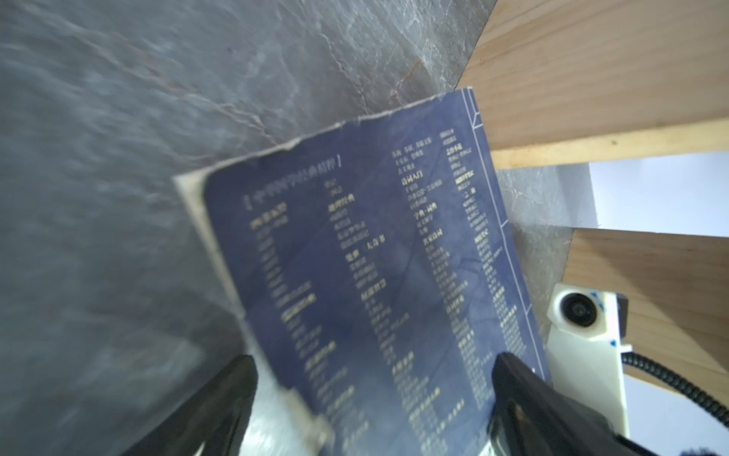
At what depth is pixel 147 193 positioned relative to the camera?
81 mm

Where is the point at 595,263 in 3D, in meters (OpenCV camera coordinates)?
(0.348, 0.055, 0.393)

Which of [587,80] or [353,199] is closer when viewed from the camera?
[353,199]

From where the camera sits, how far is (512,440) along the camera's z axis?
0.09m

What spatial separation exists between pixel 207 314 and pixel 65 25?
0.285 feet

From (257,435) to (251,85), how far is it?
0.440ft

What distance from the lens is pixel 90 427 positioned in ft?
0.25

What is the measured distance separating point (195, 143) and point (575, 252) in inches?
20.53

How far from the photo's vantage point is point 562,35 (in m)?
0.14

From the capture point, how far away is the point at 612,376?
0.16 metres

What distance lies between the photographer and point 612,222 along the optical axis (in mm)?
642

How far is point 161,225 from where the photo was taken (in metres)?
0.08

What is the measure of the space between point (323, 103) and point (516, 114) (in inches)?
3.88

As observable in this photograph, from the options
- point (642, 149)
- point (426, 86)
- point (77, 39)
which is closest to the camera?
point (77, 39)

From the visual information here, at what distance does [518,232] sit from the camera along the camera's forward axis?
28.3 centimetres

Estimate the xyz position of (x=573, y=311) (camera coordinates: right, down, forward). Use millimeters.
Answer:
(144, 57, 180)

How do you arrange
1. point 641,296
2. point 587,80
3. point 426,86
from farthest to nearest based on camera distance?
point 641,296
point 426,86
point 587,80

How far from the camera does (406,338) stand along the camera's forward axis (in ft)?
0.36

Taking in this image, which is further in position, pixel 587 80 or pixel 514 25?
pixel 514 25

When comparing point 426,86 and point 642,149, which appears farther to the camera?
point 426,86

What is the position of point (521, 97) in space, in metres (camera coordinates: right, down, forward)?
(0.081, -0.063, 0.136)

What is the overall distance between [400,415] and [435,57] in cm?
18.9

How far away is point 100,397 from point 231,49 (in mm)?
114
